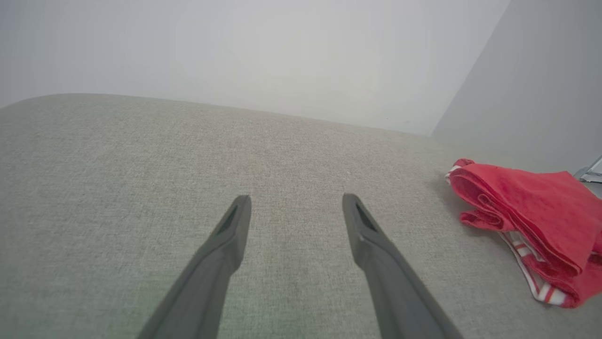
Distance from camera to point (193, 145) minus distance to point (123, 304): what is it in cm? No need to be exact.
13
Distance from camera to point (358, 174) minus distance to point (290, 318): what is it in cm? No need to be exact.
13
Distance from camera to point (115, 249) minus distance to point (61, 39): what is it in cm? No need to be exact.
-28
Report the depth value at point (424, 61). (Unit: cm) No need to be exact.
56
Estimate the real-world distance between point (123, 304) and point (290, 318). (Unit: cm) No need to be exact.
10
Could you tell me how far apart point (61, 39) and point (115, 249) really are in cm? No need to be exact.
55
